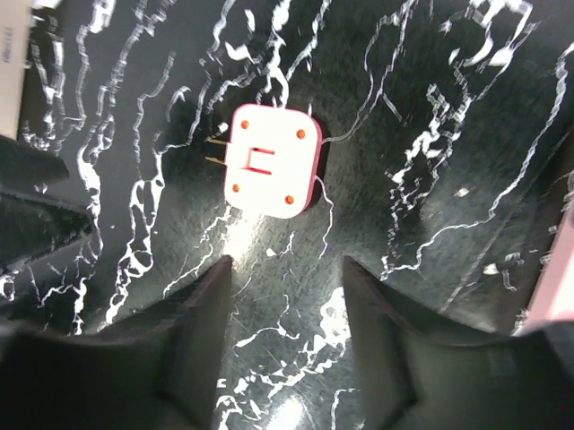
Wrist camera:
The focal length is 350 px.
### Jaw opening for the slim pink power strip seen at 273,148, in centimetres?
5.8

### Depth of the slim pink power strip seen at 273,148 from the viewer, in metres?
0.213

